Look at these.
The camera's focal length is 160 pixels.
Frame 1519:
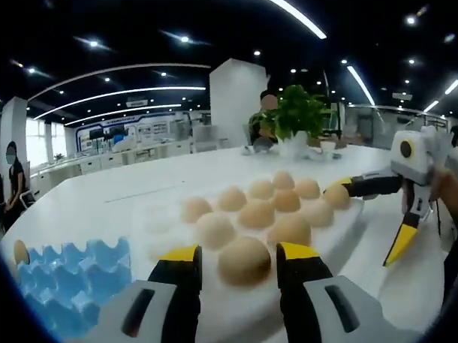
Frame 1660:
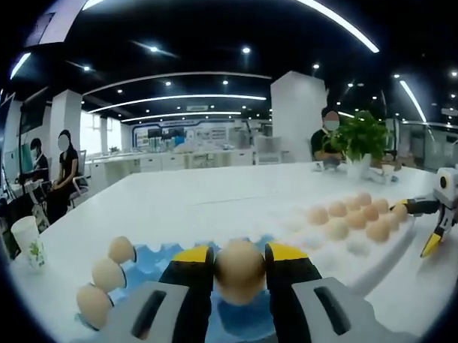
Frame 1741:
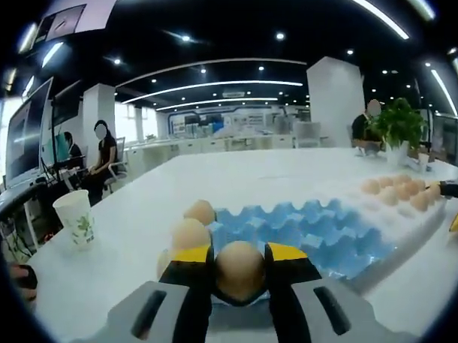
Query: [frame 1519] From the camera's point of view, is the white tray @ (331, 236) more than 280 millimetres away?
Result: no
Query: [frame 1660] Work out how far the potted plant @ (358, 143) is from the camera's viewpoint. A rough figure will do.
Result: 522 millimetres
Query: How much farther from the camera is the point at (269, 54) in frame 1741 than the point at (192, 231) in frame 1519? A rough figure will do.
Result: 2851 millimetres
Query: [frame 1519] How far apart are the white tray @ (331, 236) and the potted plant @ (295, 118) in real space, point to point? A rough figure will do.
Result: 560 millimetres
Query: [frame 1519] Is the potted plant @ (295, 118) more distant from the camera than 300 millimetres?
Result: yes
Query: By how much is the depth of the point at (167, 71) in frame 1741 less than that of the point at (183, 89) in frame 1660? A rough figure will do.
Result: 811 millimetres
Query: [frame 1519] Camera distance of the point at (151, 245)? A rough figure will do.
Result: 133 millimetres
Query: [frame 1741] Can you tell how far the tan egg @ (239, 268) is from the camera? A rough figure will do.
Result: 88 millimetres
